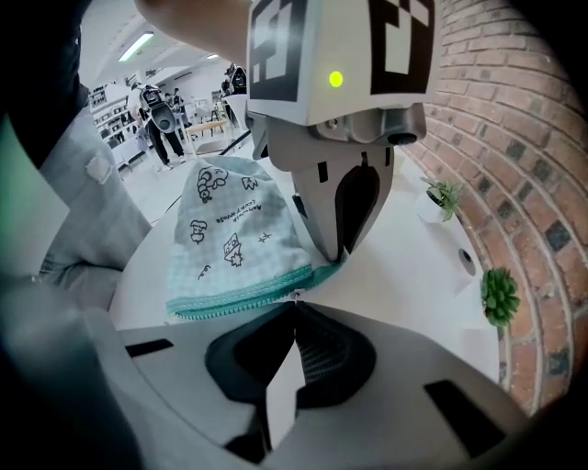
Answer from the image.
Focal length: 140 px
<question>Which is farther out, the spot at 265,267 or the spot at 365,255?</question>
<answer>The spot at 365,255.</answer>
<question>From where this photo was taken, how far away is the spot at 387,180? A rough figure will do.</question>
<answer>116mm.</answer>
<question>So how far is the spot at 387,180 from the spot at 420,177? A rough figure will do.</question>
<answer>428mm.</answer>
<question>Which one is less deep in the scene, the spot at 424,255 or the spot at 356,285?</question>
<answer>The spot at 356,285.</answer>
